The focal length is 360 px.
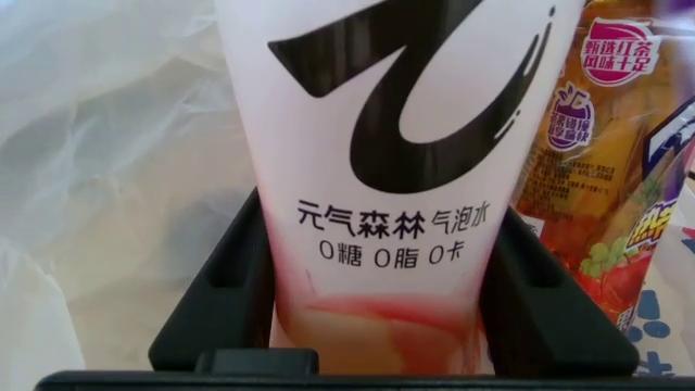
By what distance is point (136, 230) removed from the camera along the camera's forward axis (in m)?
0.169

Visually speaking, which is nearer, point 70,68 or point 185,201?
point 70,68

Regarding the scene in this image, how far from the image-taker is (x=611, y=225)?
0.361 feet

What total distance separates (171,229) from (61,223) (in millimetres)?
48

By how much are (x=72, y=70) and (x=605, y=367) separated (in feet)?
0.553

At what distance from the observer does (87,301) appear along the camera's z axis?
14.2 centimetres

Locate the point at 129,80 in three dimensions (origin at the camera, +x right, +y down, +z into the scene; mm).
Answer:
(-89, -47, 148)

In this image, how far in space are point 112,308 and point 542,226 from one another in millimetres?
166

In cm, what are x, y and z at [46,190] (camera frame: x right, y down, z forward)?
(-10.8, -0.1, 13.0)

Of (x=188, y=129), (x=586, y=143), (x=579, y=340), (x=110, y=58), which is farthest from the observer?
(x=188, y=129)

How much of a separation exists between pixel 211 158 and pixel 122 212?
0.161 ft

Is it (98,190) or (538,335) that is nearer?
(538,335)

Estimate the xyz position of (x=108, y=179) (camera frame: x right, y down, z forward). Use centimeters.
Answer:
(-10.3, -0.6, 15.5)

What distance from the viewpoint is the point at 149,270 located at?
0.166 meters

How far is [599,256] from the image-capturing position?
0.113m

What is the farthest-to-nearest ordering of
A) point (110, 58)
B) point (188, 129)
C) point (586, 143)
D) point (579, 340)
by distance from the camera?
point (188, 129) > point (110, 58) > point (586, 143) > point (579, 340)

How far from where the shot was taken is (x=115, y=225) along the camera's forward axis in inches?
6.33

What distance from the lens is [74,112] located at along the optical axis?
0.130 meters

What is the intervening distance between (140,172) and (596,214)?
0.606 ft

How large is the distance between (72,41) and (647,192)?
0.611 feet

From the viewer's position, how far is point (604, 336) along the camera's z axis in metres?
0.069

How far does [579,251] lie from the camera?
0.115 m

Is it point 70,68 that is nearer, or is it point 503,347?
point 503,347
